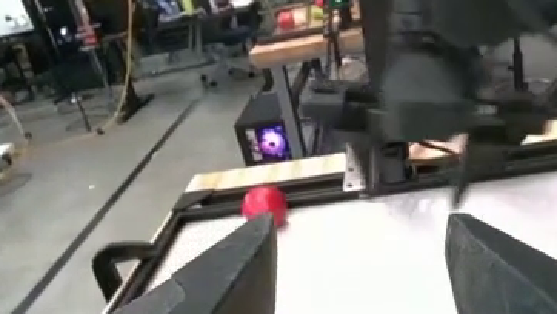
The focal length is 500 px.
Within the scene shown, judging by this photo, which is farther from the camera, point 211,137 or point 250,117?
point 211,137

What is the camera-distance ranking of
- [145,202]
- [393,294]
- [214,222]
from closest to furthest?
[393,294] < [214,222] < [145,202]

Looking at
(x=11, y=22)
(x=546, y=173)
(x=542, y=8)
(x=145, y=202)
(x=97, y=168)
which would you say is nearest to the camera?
(x=542, y=8)

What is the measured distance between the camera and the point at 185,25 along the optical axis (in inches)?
185.65

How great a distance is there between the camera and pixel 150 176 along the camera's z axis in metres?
3.362

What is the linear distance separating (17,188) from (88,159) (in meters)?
0.523

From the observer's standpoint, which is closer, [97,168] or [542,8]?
[542,8]

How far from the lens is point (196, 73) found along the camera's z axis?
5440 millimetres

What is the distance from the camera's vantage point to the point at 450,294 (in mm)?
555

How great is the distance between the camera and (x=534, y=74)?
122.67 inches

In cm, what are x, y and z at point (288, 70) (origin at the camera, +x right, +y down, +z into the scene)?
(5.0, -40.4, 231.4)

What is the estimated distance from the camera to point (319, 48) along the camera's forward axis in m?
2.038

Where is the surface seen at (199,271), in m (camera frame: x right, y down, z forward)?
(-0.012, 0.018, 0.078)

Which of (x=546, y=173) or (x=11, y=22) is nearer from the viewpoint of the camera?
(x=546, y=173)

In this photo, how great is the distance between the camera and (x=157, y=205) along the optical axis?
9.670 ft

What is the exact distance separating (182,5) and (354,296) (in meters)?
4.370

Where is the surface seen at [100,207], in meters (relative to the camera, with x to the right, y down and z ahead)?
(-1.069, 0.302, 3.104)

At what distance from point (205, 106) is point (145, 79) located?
1366 millimetres

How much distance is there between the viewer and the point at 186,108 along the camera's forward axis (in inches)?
182.37

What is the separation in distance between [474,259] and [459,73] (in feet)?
0.802

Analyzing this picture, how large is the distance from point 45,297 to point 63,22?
321.2cm

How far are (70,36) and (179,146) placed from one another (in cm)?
192.6

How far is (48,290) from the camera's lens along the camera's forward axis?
2.390 meters
